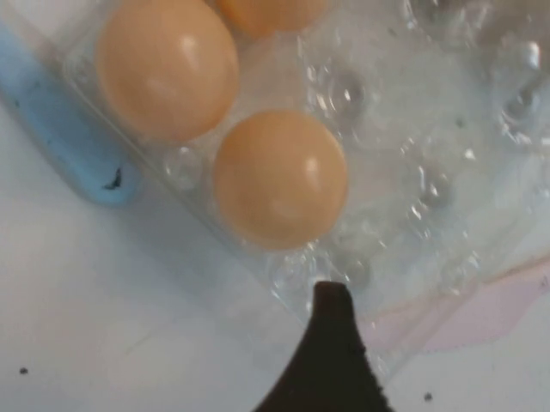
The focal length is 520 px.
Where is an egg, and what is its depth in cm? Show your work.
Position in the image: (278, 178)
Edges: (280, 110), (280, 249)
Span in pixels = 249 − 110 = 139 px
Real span ≈ 4.6 cm
Distance = focal length × real span ÷ span in pixels = 520 × 4.6 ÷ 139 = 17.2 cm
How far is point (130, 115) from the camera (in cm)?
16.7
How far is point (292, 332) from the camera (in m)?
0.223
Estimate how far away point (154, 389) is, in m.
0.222
